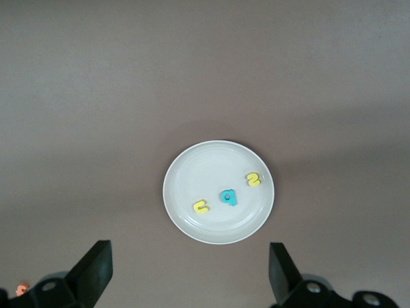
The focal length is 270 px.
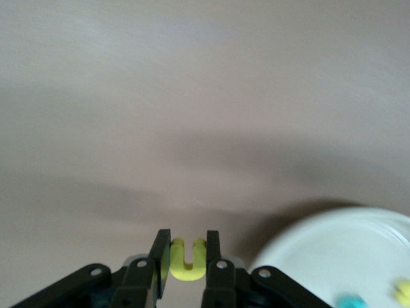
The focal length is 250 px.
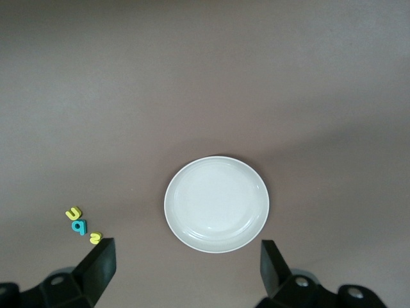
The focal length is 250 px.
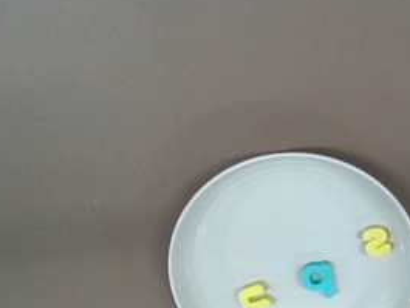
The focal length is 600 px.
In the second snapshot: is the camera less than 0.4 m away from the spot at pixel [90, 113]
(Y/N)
Y.

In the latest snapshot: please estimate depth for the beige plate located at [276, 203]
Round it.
~0.47 m.

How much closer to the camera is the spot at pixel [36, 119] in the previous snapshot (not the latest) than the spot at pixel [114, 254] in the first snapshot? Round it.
0.10 m.

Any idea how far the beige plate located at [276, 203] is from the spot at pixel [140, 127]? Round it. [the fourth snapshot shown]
~0.12 m.

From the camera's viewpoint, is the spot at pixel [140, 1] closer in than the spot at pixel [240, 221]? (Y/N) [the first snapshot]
Y.

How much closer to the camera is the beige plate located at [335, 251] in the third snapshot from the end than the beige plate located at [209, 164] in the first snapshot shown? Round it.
0.25 m.

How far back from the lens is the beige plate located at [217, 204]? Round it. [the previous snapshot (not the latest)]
~0.49 m.

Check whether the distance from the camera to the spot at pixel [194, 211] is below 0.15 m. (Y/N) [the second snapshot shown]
N.

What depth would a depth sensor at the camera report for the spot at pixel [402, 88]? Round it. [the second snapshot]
~0.21 m.

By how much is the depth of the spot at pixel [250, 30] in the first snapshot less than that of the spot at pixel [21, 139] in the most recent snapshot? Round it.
0.07 m.

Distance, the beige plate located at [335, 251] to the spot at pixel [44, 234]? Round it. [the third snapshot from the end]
~0.28 m.

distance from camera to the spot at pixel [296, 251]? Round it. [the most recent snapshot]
~0.48 m.

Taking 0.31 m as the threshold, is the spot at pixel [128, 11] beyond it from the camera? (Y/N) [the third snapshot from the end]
N.

